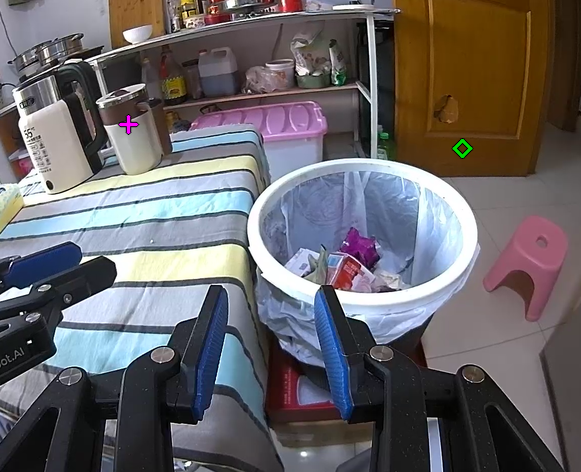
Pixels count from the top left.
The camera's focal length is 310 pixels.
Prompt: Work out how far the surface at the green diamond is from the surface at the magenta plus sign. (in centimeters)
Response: Roughly 130.6 cm.

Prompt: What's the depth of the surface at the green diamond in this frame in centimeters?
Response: Roughly 120.0 cm.

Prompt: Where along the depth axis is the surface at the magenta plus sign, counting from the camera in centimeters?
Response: Roughly 40.7 cm.

